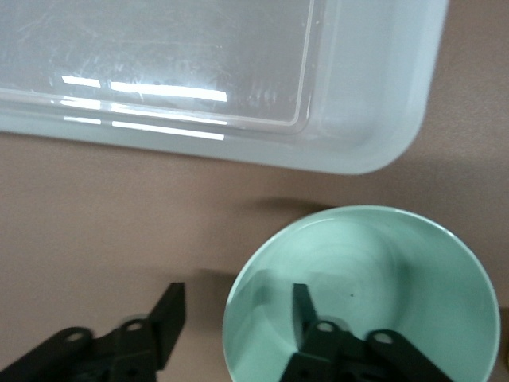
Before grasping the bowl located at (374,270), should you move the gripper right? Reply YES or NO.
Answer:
YES
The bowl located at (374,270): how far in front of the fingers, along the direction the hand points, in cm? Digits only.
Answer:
1.3
